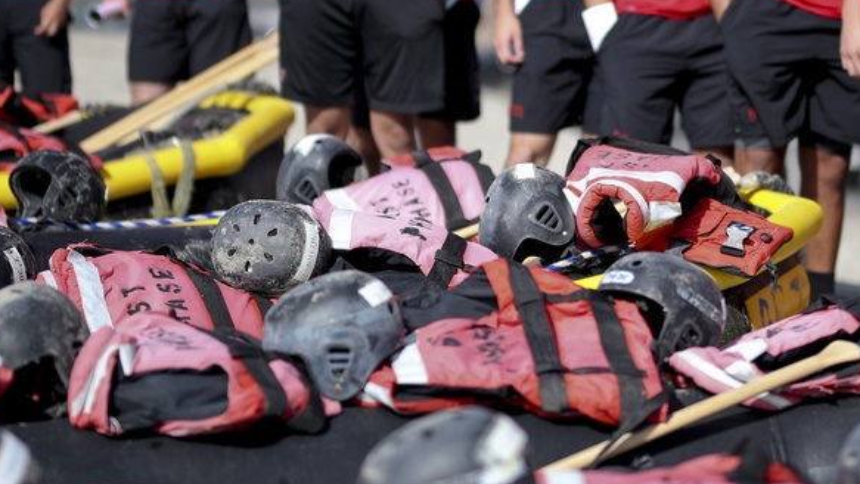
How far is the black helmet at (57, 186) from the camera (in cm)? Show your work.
Edges: (9, 187), (106, 187)
Physical size ~ 37.7 cm
Size in the image = 106 - 9 = 97 px
Focal length ~ 1690 px
Distance from the camera = focal length * physical size / size in the image = 1690 * 37.7 / 97 = 656.8 cm
